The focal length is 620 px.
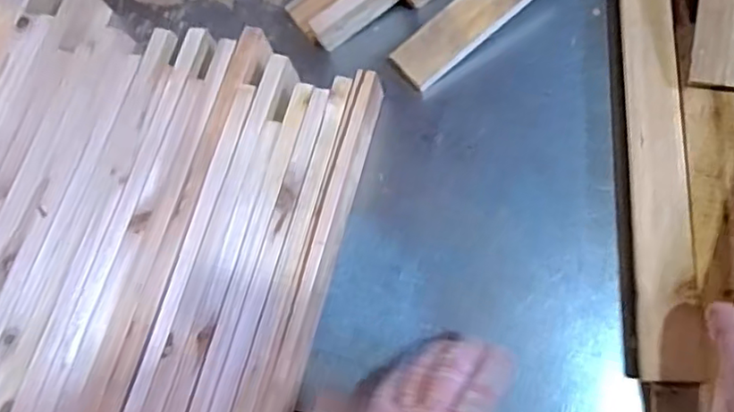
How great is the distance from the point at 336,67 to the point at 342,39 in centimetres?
3.2

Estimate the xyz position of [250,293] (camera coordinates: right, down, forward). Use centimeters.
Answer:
(-9.7, 7.5, 57.7)

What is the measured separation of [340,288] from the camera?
0.610 metres

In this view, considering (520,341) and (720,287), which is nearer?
(720,287)

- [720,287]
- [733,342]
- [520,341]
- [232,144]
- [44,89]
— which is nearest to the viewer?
[733,342]

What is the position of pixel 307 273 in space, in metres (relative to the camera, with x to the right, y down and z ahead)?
(-0.047, 0.058, 0.568)

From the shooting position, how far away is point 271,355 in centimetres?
55.7

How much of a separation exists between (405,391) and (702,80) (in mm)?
399

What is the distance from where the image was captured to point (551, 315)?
56.5 centimetres

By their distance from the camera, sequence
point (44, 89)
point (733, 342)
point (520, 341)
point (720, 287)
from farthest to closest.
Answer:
point (44, 89) → point (520, 341) → point (720, 287) → point (733, 342)

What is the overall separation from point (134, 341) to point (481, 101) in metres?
0.390

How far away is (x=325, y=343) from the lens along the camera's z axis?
601mm

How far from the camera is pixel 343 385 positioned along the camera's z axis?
586mm

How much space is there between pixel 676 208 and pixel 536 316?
0.162 metres

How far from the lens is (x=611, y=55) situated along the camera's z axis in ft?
2.038

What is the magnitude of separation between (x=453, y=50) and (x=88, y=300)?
0.412 metres

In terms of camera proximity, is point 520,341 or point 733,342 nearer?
point 733,342

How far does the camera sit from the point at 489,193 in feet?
2.020

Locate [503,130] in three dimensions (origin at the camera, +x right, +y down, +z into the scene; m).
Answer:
(0.143, -0.079, 0.626)

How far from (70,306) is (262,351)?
0.592 ft

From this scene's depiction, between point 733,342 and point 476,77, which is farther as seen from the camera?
point 476,77

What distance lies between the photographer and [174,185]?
0.622 metres

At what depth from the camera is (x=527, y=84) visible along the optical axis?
629 mm
